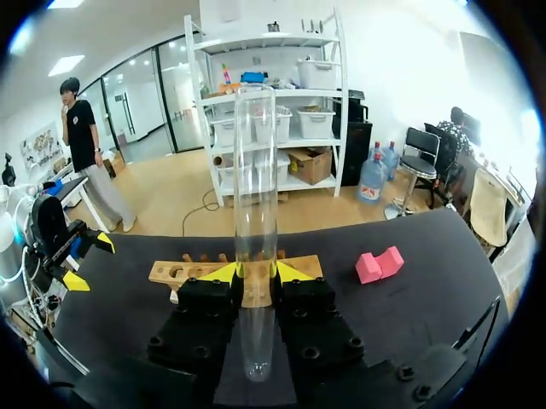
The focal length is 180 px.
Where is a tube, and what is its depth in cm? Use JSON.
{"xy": [254, 159], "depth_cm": 9.1}
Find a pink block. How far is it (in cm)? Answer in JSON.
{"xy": [391, 262], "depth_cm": 24.4}
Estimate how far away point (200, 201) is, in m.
1.855
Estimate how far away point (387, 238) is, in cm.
32.6
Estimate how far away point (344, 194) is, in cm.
170.1
